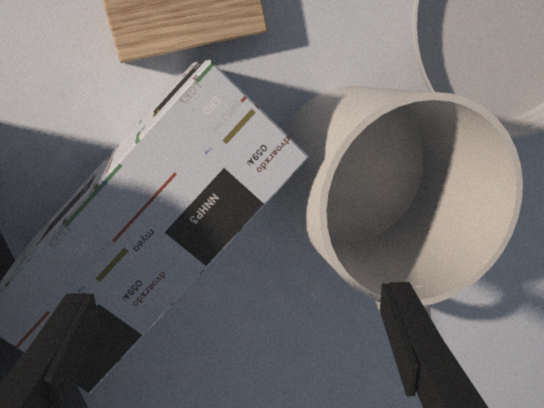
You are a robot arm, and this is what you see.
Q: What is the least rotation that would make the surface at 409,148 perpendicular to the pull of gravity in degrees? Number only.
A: 0
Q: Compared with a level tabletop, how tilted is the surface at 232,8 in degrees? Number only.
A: 0
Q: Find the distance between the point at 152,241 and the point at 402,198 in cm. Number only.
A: 16.0
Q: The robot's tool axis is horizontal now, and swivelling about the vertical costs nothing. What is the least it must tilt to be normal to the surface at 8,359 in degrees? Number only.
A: 0
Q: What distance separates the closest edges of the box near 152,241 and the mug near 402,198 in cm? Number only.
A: 0.8
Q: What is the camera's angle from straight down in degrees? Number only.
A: 19
